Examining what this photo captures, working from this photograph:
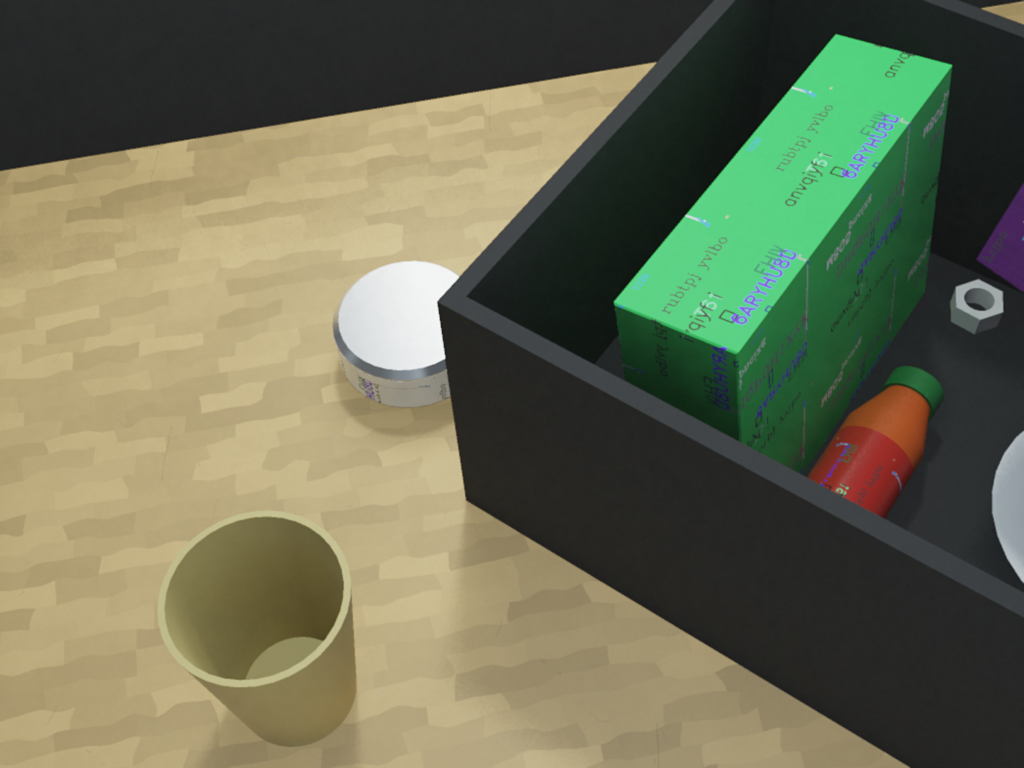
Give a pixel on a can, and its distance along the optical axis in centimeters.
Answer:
(395, 334), 72.7 centimeters

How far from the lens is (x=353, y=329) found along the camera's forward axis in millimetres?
730

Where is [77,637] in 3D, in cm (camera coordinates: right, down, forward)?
(-22.1, 12.9, 66.8)

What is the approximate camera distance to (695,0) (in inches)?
41.87

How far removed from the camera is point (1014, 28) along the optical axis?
25.53 inches

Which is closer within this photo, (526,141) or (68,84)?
(526,141)

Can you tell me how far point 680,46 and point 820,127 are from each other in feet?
0.273

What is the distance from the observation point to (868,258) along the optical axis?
0.642 m

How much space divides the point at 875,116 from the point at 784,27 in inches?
5.19

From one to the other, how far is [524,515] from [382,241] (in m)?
0.228

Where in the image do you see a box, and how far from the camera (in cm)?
(797,256), 57.2 cm

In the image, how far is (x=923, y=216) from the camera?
0.695 metres

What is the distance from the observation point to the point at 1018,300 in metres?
0.761

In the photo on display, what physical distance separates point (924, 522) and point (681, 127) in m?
0.241

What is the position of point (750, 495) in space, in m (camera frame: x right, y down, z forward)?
(0.095, 0.044, 0.523)

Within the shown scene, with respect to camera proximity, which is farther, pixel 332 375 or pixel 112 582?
pixel 332 375

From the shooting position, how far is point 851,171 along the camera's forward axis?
600mm

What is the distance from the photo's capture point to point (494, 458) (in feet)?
2.113

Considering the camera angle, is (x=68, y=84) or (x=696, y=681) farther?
(x=68, y=84)
